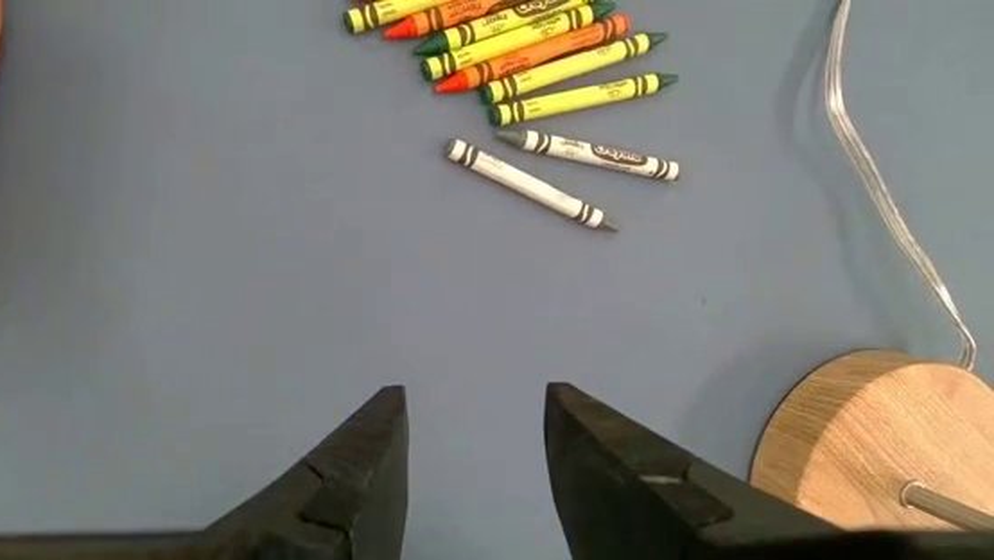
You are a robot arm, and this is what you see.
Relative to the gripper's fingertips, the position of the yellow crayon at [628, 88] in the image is higher.
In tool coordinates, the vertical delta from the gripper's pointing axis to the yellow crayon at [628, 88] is 6cm up.
